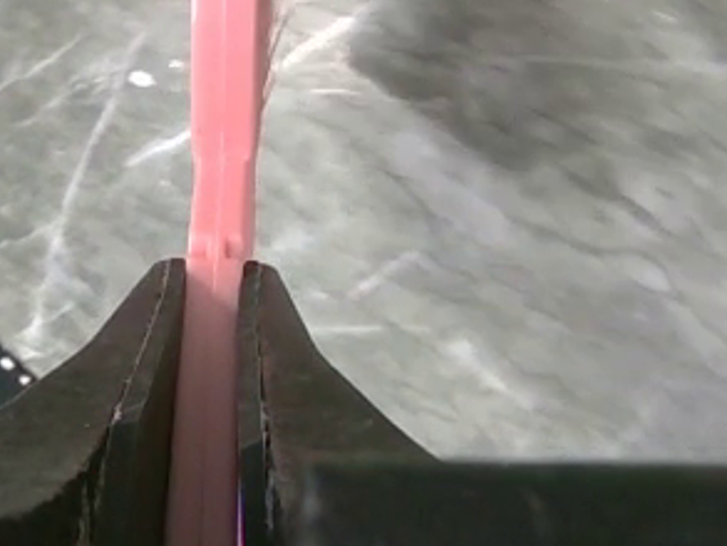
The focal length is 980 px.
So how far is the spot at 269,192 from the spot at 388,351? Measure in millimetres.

67

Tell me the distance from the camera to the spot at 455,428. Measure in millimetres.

340

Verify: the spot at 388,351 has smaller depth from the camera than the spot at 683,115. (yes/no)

no

